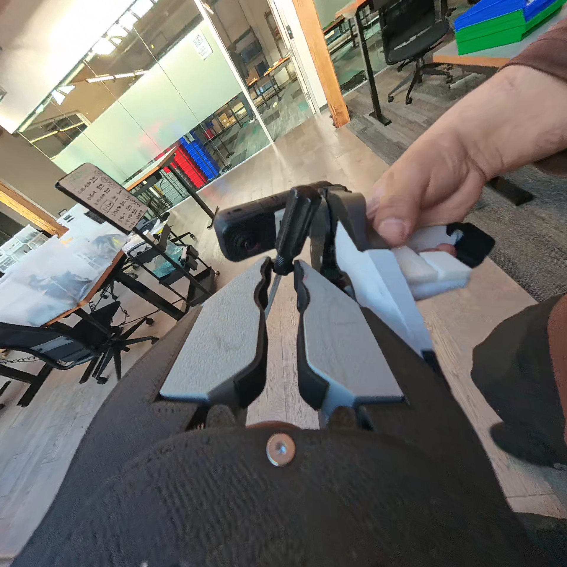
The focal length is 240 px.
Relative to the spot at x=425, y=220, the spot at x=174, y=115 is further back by 396 cm.
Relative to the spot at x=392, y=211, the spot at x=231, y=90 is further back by 380 cm.
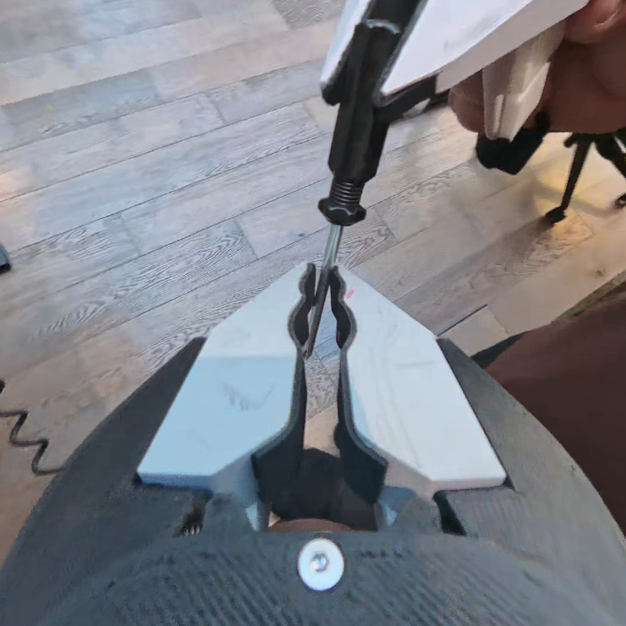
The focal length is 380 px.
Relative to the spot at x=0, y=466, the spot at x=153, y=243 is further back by 22 cm.
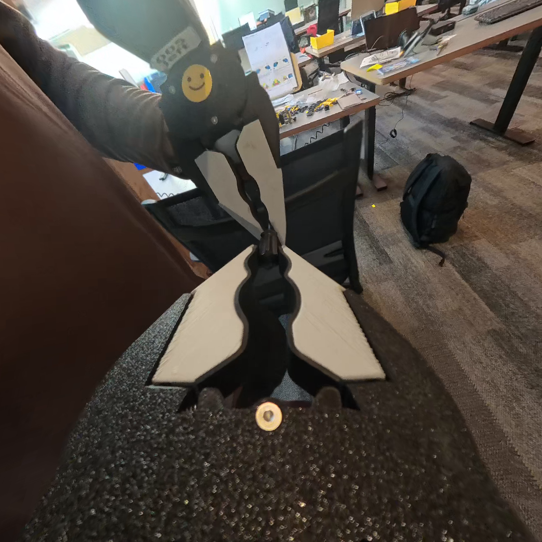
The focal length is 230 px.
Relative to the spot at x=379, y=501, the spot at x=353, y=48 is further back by 245 cm.
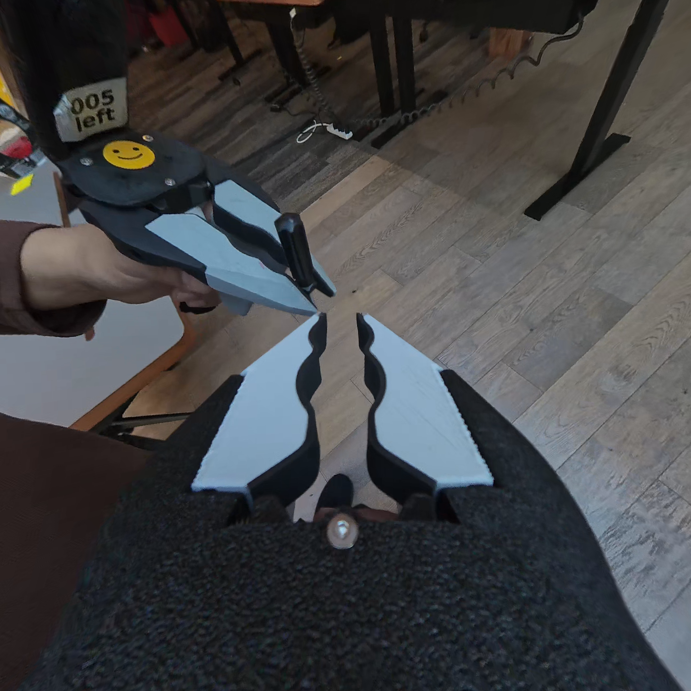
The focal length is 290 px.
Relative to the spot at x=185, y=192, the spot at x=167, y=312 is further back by 34 cm.
